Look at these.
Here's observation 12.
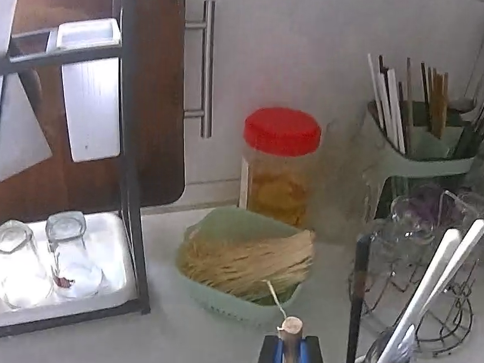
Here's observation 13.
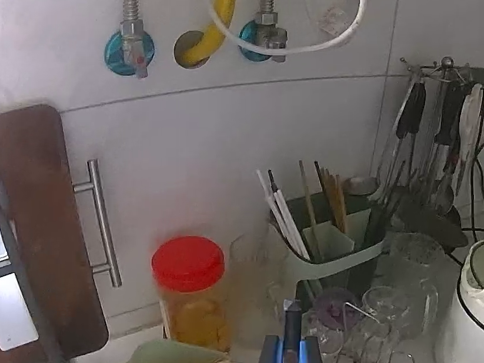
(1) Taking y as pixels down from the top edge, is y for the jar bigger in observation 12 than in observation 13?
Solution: no
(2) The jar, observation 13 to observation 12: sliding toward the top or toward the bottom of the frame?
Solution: toward the top
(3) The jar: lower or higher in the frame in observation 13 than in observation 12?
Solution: lower
